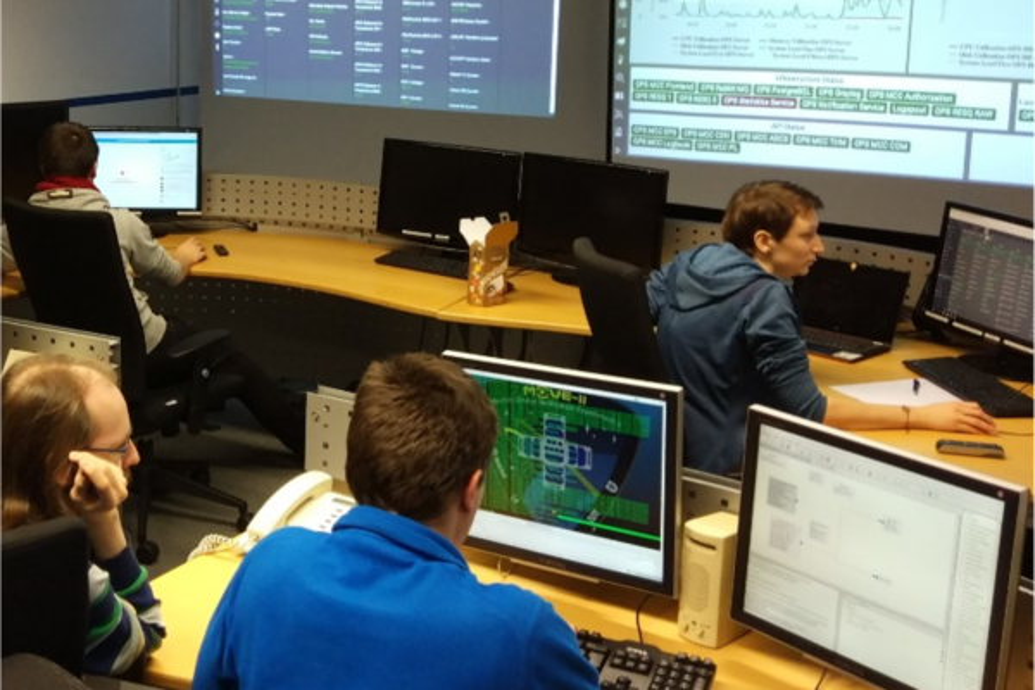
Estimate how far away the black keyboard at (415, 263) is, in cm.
464.8
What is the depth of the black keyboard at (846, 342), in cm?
385.4
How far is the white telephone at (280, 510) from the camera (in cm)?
238.9
